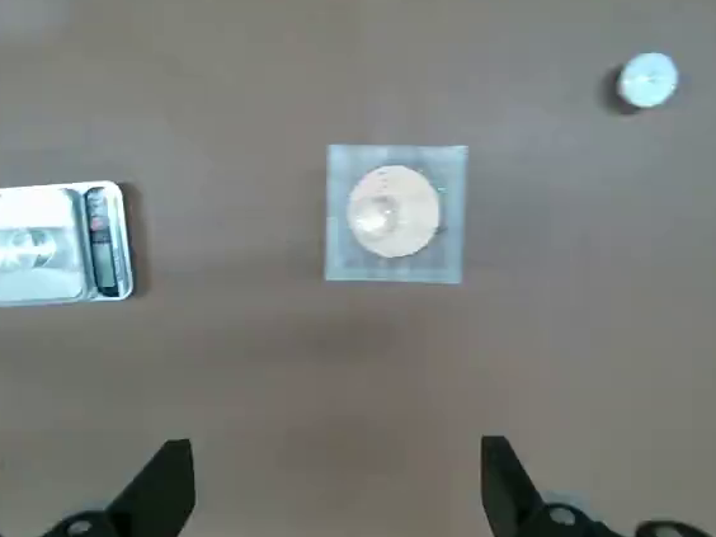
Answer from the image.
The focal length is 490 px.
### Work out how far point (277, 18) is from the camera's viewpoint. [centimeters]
56.2 centimeters

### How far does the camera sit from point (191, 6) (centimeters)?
57.7 centimeters

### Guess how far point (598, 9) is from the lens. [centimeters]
50.3 centimeters

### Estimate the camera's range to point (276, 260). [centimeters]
60.5 centimeters

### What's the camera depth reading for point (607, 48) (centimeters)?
50.7 centimeters

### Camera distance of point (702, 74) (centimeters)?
49.5 centimeters

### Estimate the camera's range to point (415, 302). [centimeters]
58.3 centimeters

